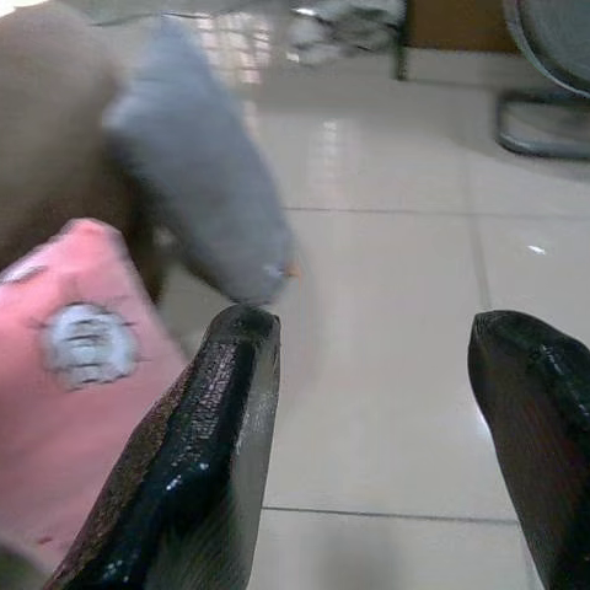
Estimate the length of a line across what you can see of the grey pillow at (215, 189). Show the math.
True size ≈ 36.1 cm
Edge pixels: (139, 72), (279, 287)
Apparent size = sqrt((279 - 139)^2 + (287 - 72)^2) = 257 px
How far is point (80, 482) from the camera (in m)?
0.423
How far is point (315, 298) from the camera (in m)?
0.810
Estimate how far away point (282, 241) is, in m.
0.794
